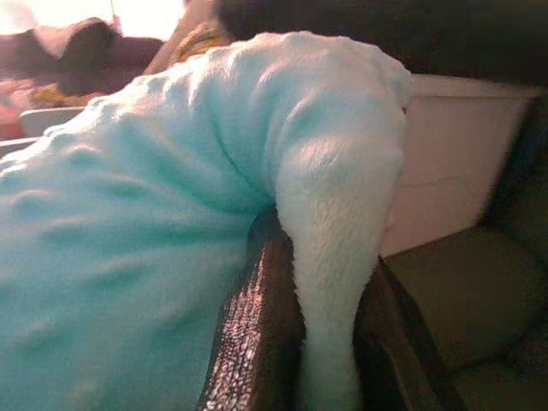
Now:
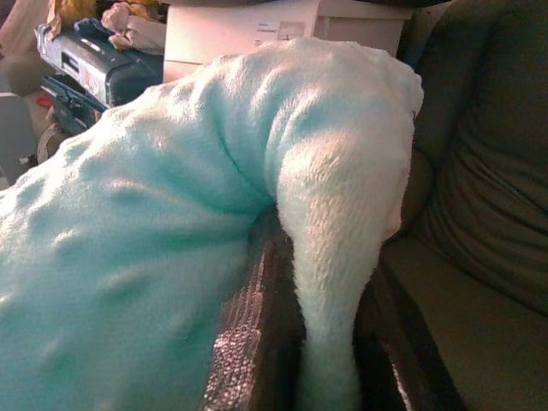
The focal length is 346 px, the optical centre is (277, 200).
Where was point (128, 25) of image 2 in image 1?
hidden
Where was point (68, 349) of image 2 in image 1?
moved
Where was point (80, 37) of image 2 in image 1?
hidden
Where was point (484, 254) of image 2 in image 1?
out of view
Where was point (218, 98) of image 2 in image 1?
moved
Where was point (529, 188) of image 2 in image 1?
out of view
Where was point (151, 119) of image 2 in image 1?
moved
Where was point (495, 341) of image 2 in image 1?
out of view
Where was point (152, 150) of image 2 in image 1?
moved
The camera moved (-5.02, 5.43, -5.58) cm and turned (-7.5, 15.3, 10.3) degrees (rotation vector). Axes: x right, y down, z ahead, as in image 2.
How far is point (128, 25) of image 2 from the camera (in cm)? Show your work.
Same point in image 1: hidden, so can't triangulate
Depth by eye ≈ 79.6 cm
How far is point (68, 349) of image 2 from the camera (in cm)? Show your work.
Same point in image 1: it moved, so can't triangulate
Depth by eye ≈ 7.8 cm
